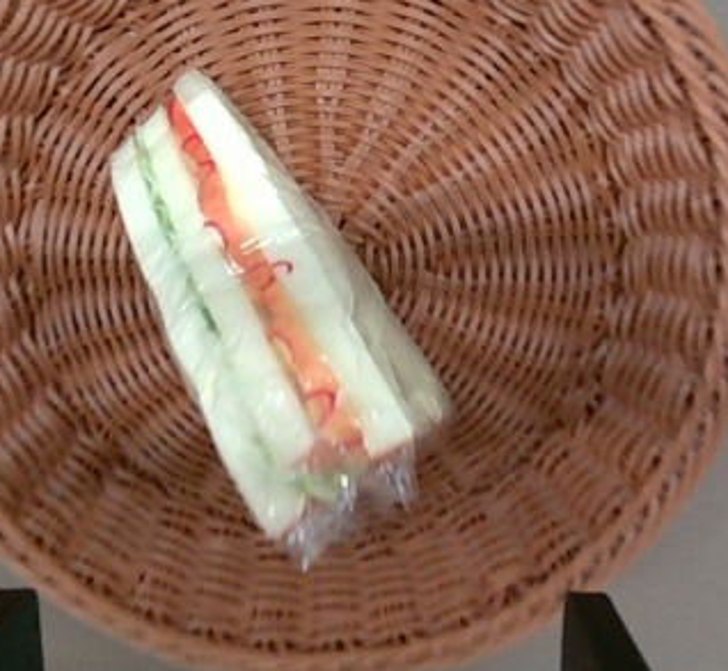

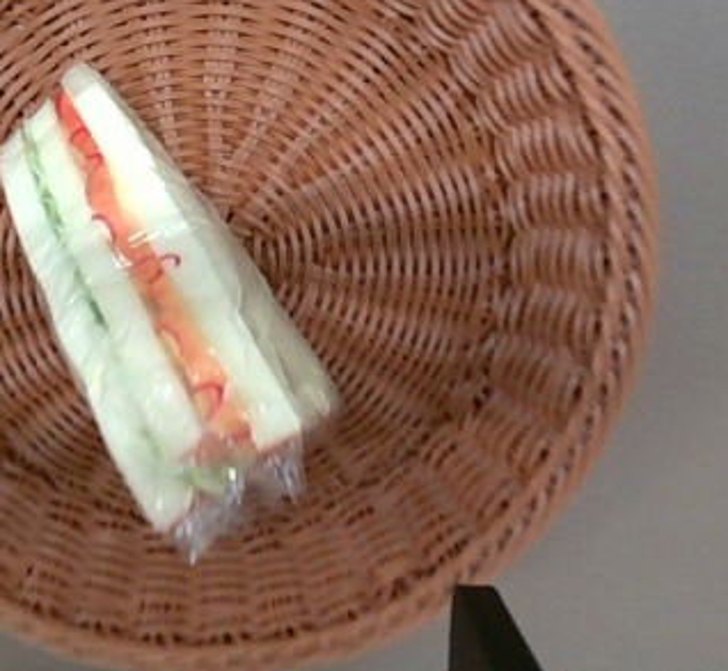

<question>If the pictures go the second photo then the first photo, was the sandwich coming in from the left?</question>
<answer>Yes.</answer>
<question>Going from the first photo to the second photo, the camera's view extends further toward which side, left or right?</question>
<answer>Right.</answer>
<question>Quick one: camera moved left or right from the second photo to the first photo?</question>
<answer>Left.</answer>
